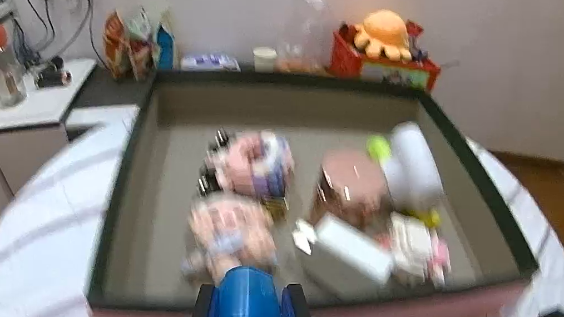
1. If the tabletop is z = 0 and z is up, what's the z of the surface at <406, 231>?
1.2 in
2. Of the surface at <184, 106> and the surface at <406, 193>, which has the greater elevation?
the surface at <406, 193>
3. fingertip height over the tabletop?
3.0 in
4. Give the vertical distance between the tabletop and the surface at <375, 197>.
2.1 in
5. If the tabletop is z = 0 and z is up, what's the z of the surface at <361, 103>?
1.1 in
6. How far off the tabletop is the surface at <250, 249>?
2.1 in
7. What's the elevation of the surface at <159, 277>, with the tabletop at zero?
0.0 in
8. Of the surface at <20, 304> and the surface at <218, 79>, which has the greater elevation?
the surface at <218, 79>
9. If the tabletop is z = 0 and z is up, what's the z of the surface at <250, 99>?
1.0 in
